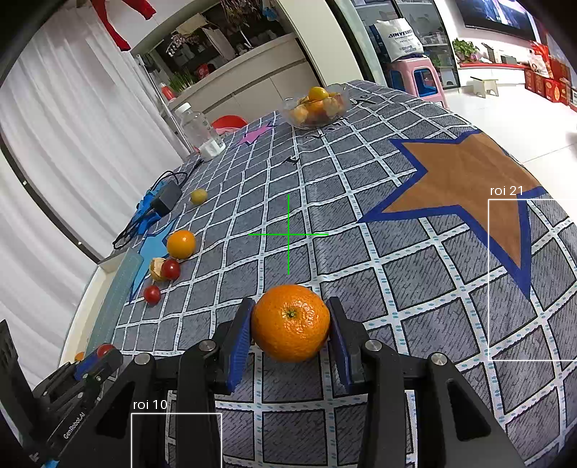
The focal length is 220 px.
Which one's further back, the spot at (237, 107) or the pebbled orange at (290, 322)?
Farther: the spot at (237, 107)

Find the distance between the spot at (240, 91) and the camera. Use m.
1.239 meters or so.

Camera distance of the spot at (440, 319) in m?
Around 0.092 meters.

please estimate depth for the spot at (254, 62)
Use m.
Its depth is about 1.097 meters.

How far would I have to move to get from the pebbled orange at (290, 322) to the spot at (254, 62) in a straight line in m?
Roughly 1.628 meters.

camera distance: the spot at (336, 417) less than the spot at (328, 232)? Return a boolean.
True

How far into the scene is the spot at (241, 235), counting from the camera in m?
0.216 meters or so.

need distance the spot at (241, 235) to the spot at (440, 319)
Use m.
That's roughly 0.184 meters.

